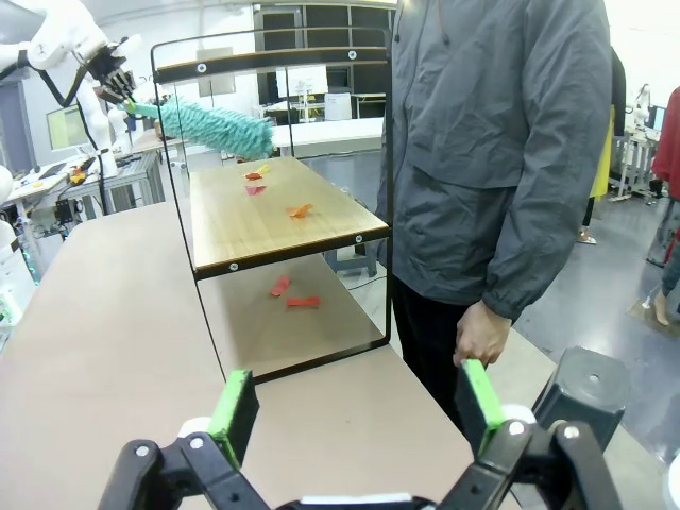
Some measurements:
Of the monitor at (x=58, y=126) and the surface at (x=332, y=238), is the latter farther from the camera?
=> No
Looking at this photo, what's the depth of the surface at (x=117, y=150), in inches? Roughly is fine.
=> 88 inches
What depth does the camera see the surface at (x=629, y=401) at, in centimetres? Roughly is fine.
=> 115 centimetres
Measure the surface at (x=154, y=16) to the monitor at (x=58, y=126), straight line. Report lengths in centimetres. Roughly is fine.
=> 371 centimetres
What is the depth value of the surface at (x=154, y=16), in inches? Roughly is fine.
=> 183 inches
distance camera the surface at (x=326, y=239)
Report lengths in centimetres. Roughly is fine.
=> 38 centimetres
